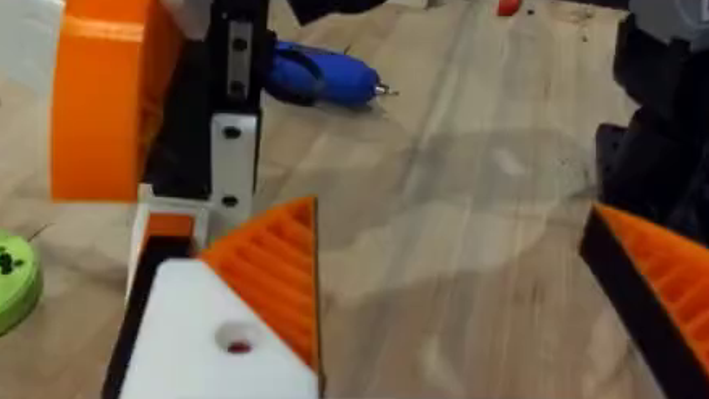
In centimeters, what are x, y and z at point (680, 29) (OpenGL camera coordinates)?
(20.4, 10.7, -38.4)

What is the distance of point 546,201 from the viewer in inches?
19.50

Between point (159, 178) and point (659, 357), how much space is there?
195 millimetres

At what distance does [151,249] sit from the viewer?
0.232 m

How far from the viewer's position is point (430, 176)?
506 millimetres

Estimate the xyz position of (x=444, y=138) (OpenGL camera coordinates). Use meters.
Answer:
(0.084, 0.058, -0.560)

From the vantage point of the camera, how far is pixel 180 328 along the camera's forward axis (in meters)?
0.129

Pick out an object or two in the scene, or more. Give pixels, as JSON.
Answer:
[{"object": "screwdriver", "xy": [318, 75]}]

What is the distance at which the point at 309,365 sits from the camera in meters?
0.130

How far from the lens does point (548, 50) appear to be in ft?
2.476

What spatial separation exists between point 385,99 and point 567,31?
0.348 m

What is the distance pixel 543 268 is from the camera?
430 millimetres

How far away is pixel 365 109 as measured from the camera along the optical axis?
59.1 cm

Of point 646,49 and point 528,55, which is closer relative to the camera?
point 646,49

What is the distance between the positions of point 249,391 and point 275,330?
0.078ft

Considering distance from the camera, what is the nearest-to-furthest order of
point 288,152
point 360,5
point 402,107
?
point 360,5 < point 288,152 < point 402,107

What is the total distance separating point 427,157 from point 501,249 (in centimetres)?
12.5

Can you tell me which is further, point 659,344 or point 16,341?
point 16,341
